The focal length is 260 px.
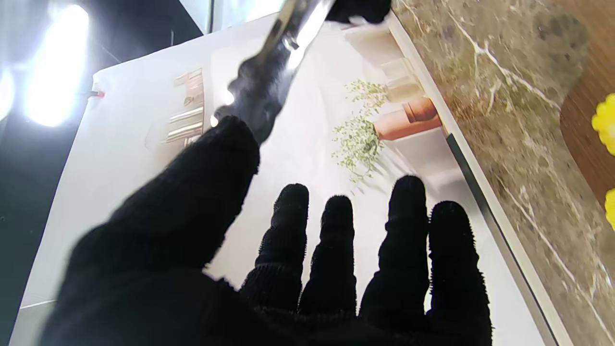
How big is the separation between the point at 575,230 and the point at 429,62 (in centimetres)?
39.4

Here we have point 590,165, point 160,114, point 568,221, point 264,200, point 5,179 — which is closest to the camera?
point 590,165

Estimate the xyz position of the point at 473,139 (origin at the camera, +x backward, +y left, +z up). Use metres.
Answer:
(-0.463, -0.288, 0.067)

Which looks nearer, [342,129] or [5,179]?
[342,129]

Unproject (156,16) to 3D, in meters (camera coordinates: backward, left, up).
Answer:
(-2.753, 1.640, 1.699)

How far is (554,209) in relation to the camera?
1.061 feet

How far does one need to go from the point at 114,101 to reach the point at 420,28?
1.09 m

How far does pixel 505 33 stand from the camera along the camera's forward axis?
31.3cm

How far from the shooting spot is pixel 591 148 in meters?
0.24

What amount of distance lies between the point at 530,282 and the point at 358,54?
71.9 cm

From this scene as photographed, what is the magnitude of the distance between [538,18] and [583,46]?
60mm

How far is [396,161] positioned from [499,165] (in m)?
0.25

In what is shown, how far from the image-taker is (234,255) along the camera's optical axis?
656 mm

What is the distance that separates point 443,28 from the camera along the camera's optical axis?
45.2 cm

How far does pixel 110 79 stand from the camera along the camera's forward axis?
1.07 metres

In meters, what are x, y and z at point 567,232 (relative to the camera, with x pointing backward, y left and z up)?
(-0.314, -0.311, -0.068)

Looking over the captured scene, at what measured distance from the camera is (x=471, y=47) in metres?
0.39

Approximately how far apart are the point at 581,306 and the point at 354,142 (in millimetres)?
508

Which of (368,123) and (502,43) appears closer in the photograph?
(502,43)

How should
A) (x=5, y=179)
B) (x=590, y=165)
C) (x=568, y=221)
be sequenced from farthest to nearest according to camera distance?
1. (x=5, y=179)
2. (x=568, y=221)
3. (x=590, y=165)

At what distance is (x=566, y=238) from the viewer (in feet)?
1.04

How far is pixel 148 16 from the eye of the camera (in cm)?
269.4

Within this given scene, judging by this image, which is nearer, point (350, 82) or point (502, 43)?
point (502, 43)
